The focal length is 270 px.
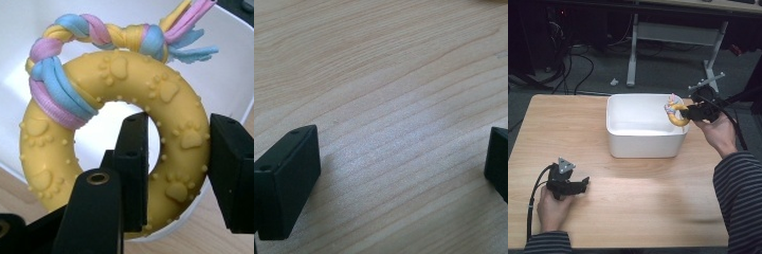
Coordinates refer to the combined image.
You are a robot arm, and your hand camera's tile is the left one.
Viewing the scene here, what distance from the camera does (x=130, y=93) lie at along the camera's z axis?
0.310 feet

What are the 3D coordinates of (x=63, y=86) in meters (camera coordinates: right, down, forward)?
(-0.020, -0.013, 0.092)

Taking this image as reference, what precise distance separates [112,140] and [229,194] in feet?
0.805

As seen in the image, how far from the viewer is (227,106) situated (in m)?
0.254

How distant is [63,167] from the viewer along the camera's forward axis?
0.097 meters

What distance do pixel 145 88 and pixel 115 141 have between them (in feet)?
0.745

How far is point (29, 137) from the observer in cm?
9.6

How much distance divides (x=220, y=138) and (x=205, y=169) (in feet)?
0.046

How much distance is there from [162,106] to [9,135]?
0.880ft

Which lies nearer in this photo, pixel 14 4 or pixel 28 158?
pixel 28 158

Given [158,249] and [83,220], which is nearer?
[83,220]

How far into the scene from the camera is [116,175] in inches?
2.86

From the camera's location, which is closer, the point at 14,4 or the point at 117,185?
the point at 117,185

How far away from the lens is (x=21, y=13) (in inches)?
12.38

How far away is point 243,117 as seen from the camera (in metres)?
0.170

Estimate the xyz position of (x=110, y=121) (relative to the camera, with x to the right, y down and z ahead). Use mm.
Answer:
(-19, -7, 326)

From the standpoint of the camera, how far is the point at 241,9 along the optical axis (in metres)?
1.162
